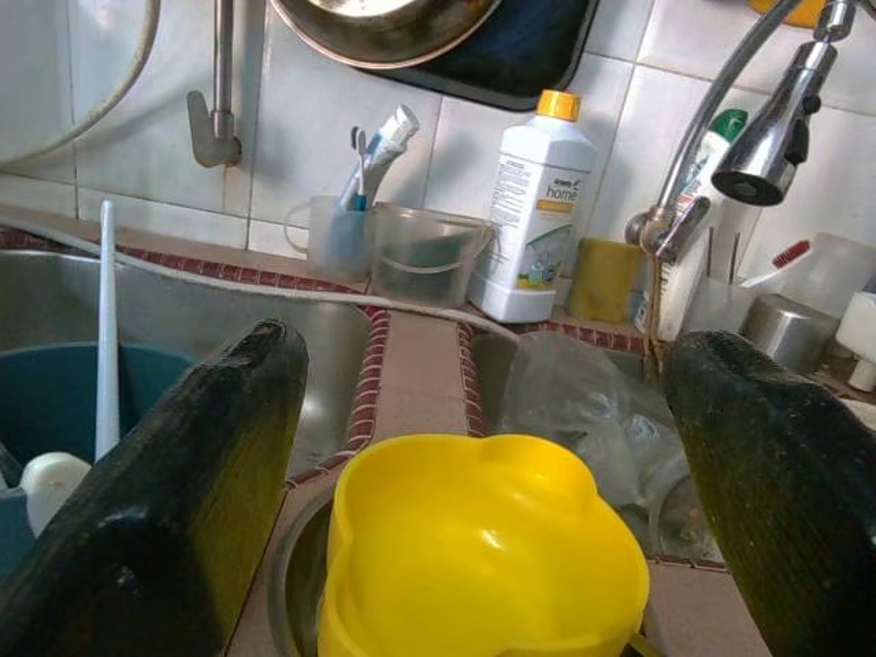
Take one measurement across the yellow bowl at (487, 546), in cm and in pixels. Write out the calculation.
Real size ≈ 10.9 cm
Opposite edges: (329, 546), (637, 546)
Size in the image = 637 - 329 = 308 px
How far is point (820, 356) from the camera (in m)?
0.617
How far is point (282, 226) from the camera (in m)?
0.635
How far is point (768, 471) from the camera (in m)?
0.070
